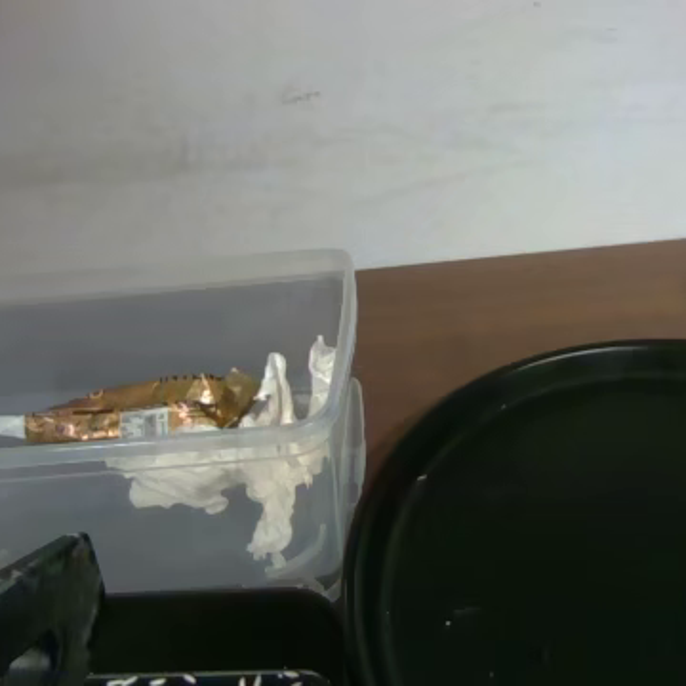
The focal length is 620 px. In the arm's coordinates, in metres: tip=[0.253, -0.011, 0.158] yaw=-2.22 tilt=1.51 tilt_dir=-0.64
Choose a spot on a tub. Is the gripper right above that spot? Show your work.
Tub: pixel (82, 307)
Where the gripper would land: below the image
Error right in the image ≈ -0.222 m
Error up in the image ≈ 0.296 m
Image right, in the arm's axes = (cos(yaw), sin(yaw)) = (cos(-2.22), sin(-2.22)) = (-0.605, -0.797)
Image up, in the arm's axes = (-sin(yaw), cos(yaw)) = (0.797, -0.605)
Move = error right × image right + error up × image up = -0.222 × (-0.605, -0.797) + 0.296 × (0.797, -0.605) = (0.370, -0.002) m
Goal = tip + move = (0.253, -0.011) + (0.370, -0.002) = (0.623, -0.013) m
Length of the move = √(0.370² + (-0.002)²) = 0.370 m
Lined up (within 0.02 m)? 0.370 ≥ 0.02, so no
